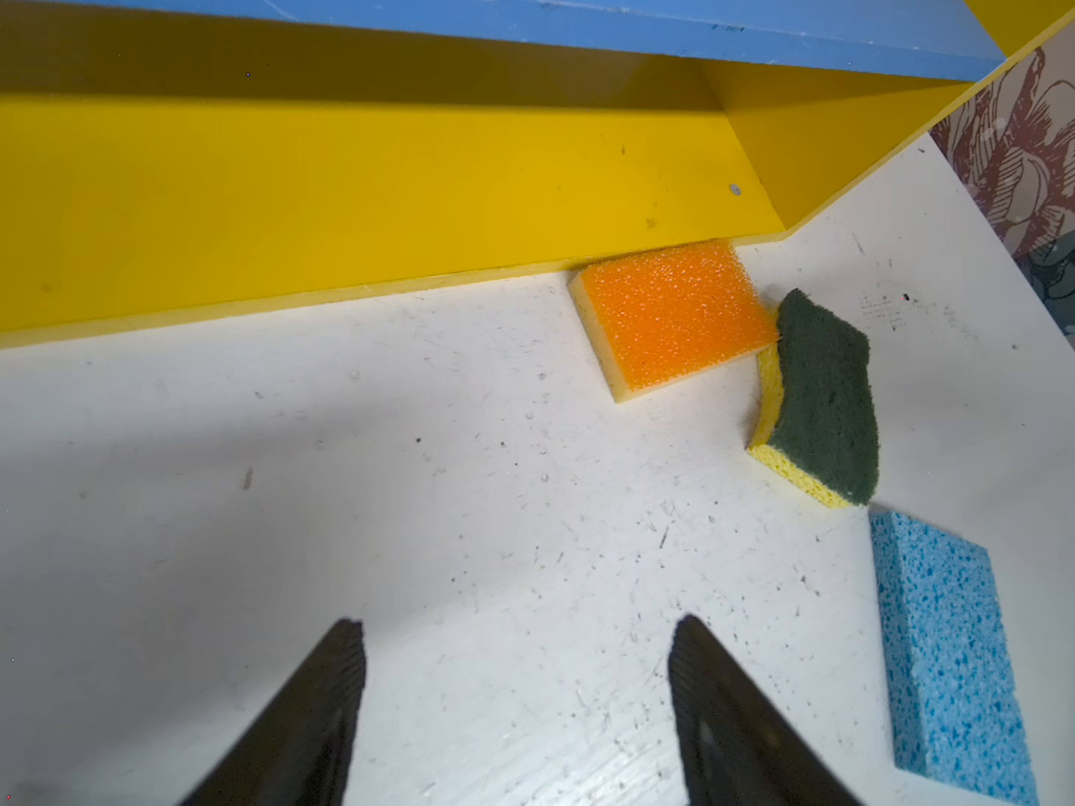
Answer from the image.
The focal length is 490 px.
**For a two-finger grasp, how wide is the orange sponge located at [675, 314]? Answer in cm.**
7 cm

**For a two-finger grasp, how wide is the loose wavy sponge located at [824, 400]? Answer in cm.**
7 cm

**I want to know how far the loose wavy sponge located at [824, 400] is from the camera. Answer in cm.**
28 cm

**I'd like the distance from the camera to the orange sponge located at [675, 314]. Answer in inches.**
11 in

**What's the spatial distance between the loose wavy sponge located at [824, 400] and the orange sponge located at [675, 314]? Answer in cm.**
10 cm

